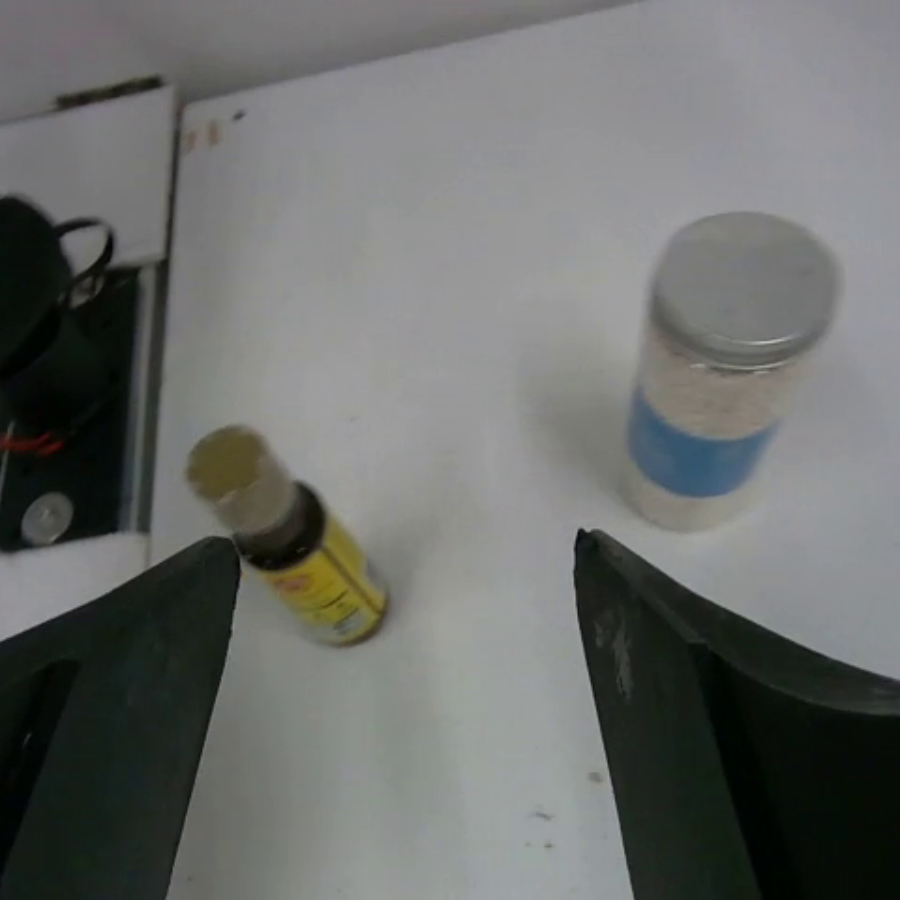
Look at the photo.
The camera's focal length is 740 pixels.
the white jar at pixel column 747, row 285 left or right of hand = right
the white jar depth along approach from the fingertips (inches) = 4
